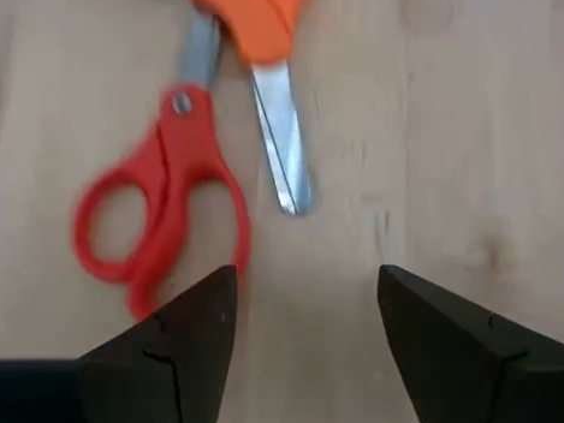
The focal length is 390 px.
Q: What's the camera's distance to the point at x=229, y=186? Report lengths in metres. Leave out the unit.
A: 0.120
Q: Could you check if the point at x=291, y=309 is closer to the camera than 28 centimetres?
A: Yes.
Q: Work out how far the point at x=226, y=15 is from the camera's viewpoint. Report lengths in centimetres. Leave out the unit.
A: 12.7
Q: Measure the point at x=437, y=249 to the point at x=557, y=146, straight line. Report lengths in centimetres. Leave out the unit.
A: 5.1
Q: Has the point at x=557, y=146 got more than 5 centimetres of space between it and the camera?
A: Yes.
